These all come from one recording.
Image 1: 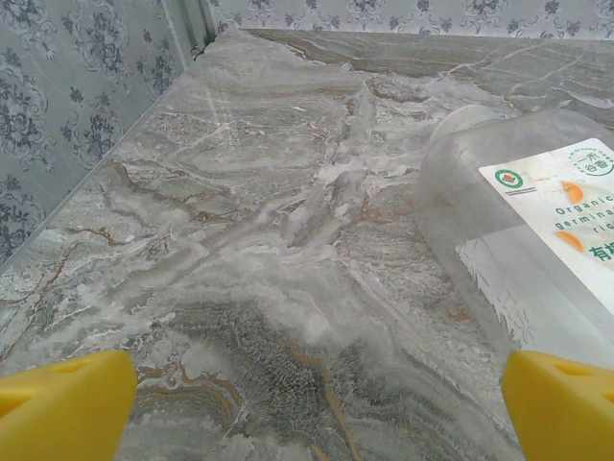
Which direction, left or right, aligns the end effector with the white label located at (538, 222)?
Right.
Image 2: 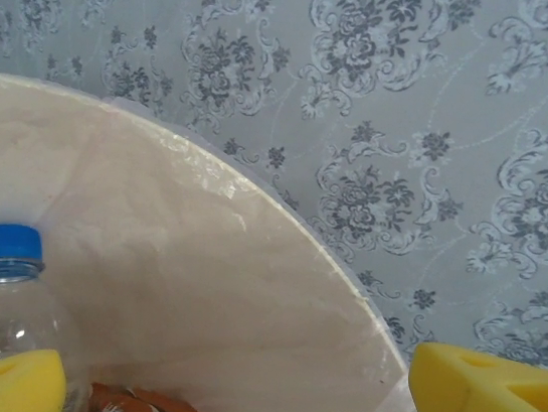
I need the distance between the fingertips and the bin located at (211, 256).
10 centimetres.
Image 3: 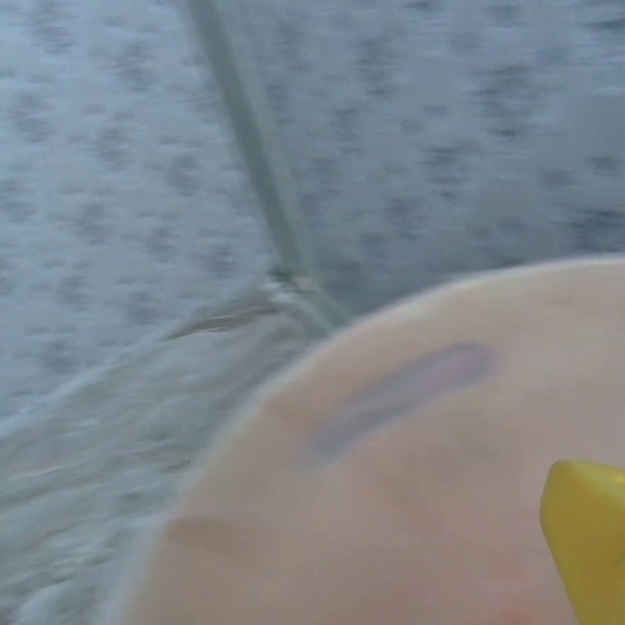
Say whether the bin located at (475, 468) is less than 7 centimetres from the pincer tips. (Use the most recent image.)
No.
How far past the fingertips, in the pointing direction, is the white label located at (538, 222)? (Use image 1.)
6 centimetres.
